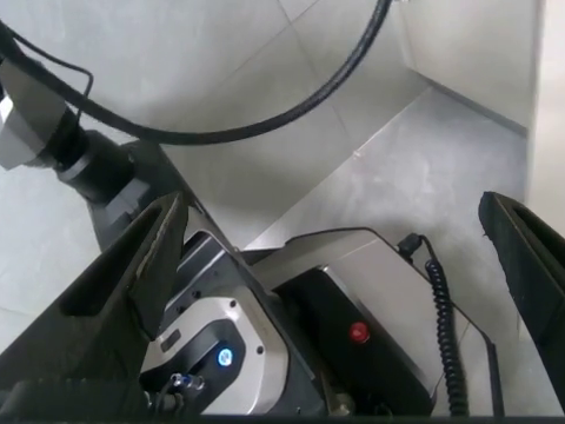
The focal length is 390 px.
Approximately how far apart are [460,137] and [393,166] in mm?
185

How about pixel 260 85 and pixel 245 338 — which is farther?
pixel 260 85

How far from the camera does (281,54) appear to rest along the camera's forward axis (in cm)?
81.2

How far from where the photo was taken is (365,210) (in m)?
1.050

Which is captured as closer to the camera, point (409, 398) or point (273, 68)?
point (409, 398)

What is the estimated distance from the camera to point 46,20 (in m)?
0.629

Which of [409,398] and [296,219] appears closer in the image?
[409,398]

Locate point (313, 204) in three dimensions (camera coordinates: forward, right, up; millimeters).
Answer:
(1171, 98, 21)

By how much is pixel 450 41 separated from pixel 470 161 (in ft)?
1.029

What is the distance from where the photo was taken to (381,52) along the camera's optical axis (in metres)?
0.915

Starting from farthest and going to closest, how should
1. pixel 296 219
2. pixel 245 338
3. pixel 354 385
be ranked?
pixel 296 219 → pixel 354 385 → pixel 245 338

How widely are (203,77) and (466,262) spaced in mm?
682

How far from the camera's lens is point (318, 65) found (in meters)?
0.867

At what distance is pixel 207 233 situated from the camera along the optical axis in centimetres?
52.9

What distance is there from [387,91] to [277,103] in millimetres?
317

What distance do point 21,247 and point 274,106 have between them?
23.54 inches

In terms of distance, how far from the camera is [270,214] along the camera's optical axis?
1.122m

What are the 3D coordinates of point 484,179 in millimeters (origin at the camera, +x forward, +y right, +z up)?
(881, 477, 76)

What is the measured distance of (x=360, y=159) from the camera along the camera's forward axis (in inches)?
44.04

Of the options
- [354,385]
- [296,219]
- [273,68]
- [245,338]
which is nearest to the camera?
[245,338]

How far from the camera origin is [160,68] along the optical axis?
732 millimetres

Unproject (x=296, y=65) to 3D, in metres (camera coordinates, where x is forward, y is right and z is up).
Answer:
(0.842, 0.032, 0.318)

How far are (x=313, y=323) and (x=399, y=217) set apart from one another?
0.436m
